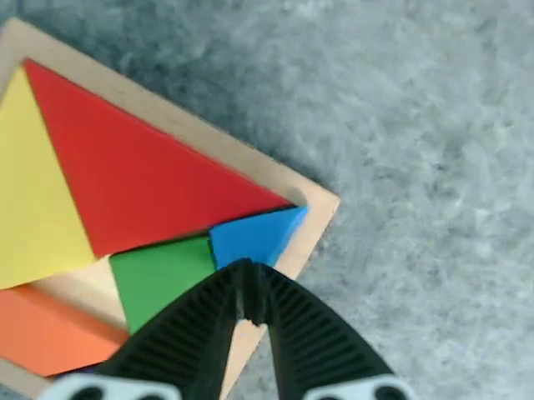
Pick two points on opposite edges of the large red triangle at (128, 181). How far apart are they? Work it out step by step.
True size: about 4.5 cm
Edge pixels: (93, 248), (157, 130)
Size in pixels = sqrt((157 - 93)^2 + (248 - 130)^2) = 134 px
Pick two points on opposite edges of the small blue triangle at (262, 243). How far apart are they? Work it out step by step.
True size: about 1.7 cm
Edge pixels: (257, 215), (266, 264)
Size in pixels = sqrt((266 - 257)^2 + (264 - 215)^2) = 50 px
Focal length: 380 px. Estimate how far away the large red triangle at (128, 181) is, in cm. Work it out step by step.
Depth = focal length * true size / size in pixels = 380 * 4.5 / 134 = 12.8 cm
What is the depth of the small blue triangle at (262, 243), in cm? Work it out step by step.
Depth = focal length * true size / size in pixels = 380 * 1.7 / 50 = 12.9 cm
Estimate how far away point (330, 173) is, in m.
0.13
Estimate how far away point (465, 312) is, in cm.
13.7
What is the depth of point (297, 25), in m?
0.12
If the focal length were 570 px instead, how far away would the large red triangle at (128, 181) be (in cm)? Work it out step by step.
Depth = focal length * true size / size in pixels = 570 * 4.5 / 134 = 19.1 cm
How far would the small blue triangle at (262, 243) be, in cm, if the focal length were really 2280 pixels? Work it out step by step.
Depth = focal length * true size / size in pixels = 2280 * 1.7 / 50 = 77.5 cm
